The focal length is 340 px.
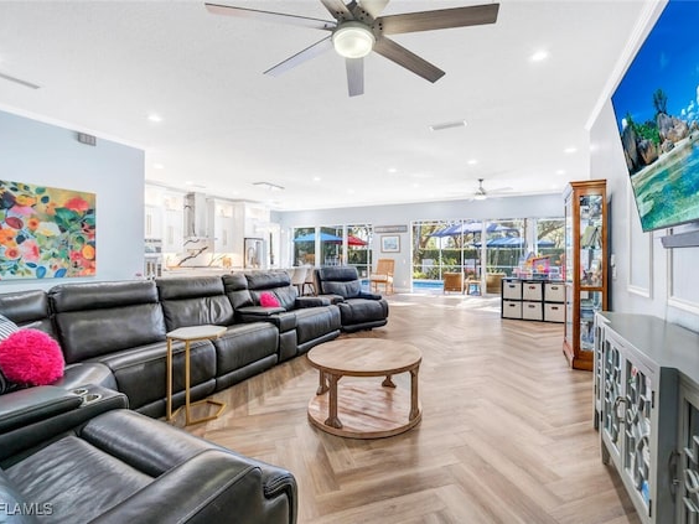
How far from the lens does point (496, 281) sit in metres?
9.25

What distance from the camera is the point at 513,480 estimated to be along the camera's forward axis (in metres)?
1.79

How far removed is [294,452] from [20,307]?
6.80ft

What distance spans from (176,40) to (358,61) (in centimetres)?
151

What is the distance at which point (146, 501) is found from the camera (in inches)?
28.7

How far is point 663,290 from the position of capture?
2.06m

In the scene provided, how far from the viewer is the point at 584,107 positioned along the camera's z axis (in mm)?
3624

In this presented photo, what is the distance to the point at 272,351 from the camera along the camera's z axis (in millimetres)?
3672

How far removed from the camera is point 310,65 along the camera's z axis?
2.95 m

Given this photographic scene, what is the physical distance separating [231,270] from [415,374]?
6.92 m

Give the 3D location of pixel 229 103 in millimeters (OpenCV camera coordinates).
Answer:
(-1299, -1737, 3803)

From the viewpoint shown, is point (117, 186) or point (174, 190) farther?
point (174, 190)

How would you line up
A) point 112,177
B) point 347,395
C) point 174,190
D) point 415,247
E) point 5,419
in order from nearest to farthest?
point 5,419, point 347,395, point 112,177, point 174,190, point 415,247

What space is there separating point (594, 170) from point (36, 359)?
5.22 m

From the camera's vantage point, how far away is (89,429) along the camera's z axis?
147 cm

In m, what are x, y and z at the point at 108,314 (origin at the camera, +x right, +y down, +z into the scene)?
(-1.95, 0.42, 2.87)

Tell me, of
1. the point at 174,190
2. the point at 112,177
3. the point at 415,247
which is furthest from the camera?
the point at 415,247

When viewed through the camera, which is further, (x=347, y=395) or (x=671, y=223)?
(x=347, y=395)

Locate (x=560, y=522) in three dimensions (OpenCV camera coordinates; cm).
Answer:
(96, 118, 151)

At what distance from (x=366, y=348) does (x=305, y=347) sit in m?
1.56

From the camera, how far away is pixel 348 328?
17.0 ft

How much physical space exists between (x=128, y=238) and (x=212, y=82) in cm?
296

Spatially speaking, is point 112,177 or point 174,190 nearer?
point 112,177
